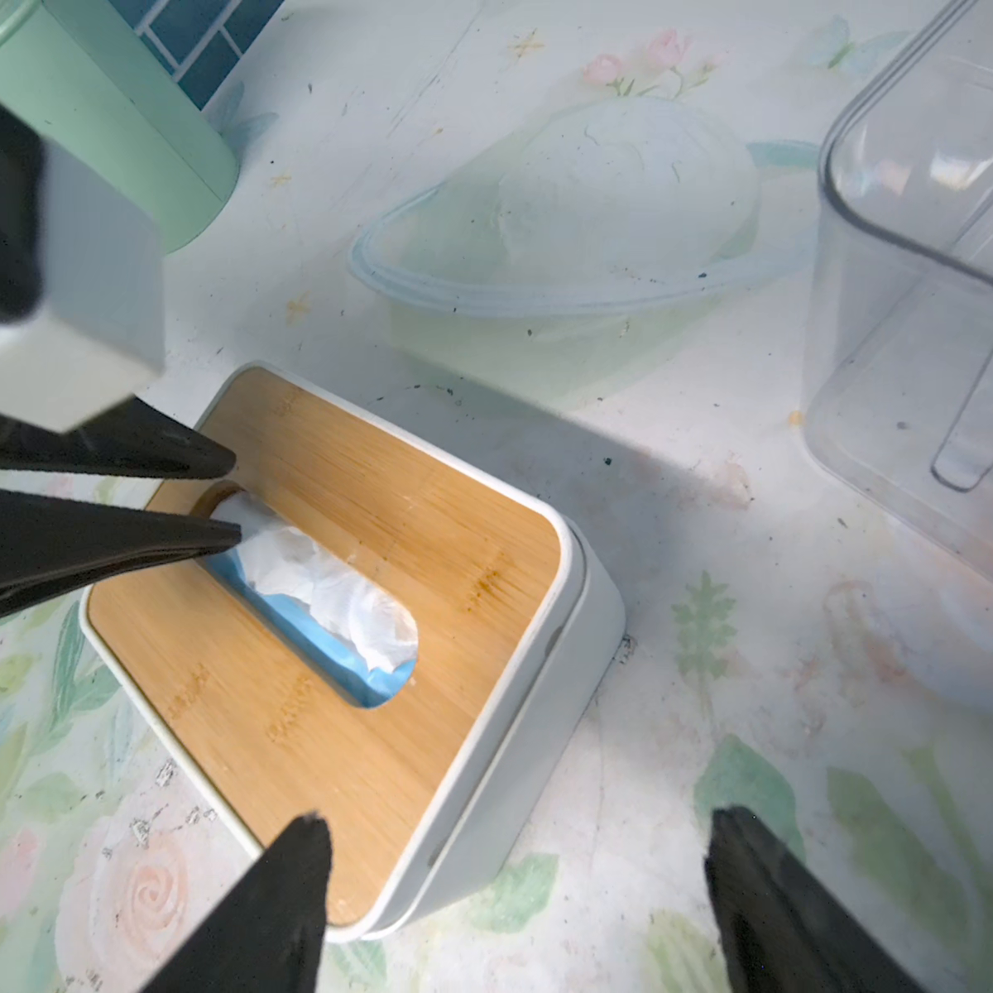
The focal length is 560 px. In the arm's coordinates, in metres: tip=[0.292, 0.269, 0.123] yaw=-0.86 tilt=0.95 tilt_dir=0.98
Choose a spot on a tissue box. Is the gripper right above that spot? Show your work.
Tissue box: pixel (520, 755)
Going straight down, the gripper lands at: (625, 816)
Error right in the picture ≈ -0.022 m
Error up in the picture ≈ 0.016 m
Picture right, in the arm's axes = (cos(yaw), sin(yaw)) = (cos(-0.86), sin(-0.86)) = (0.652, -0.758)
Picture up, in the arm's axes = (-sin(yaw), cos(yaw)) = (0.758, 0.652)
Move = error right · picture right + error up · picture up = -0.022 · (0.652, -0.758) + 0.016 · (0.758, 0.652) = (-0.002, 0.027) m
New position = tip + move = (0.292, 0.269) + (-0.002, 0.027) = (0.290, 0.296) m
Length of the move = √((-0.002)² + 0.027²) = 0.027 m
Lined up (within 0.02 m)? 0.027 ≥ 0.02, so no
